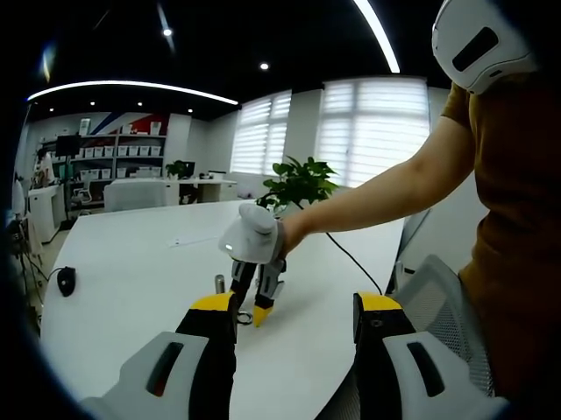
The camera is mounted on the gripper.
Looking at this photo, what's the depth of the point at <212, 164>? It's 4.07 m away.
Please tell me the depth of the point at <184, 120> as seen from the camera. 3.07 m or so.
Give the depth of the point at <289, 230> relative to the camera. The depth is 0.27 m.
Please give distance of the point at <439, 210> from the point at <212, 164>. Estimated: 4.43 m.
How far does the camera sit from the point at <184, 129>? It's about 3.13 m away.
